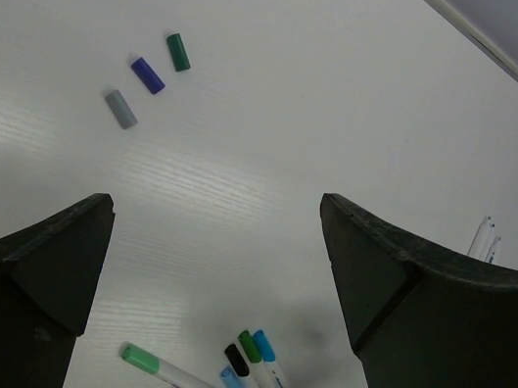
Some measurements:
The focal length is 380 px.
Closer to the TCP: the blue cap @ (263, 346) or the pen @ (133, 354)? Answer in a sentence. The pen is the closer one.
